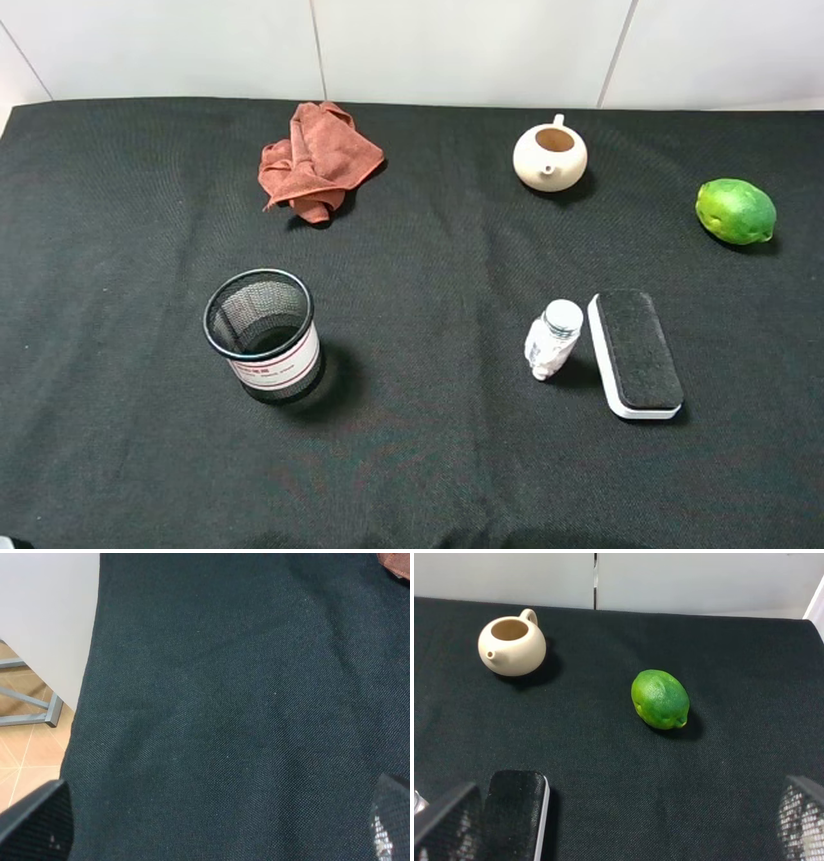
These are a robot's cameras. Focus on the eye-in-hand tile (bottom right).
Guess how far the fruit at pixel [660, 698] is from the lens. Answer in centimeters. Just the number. 44.7
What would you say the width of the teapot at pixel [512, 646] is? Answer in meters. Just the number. 0.085
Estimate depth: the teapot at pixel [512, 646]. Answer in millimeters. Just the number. 483
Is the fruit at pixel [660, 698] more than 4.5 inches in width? No.
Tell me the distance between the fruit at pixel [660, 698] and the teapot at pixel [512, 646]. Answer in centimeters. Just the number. 19.4
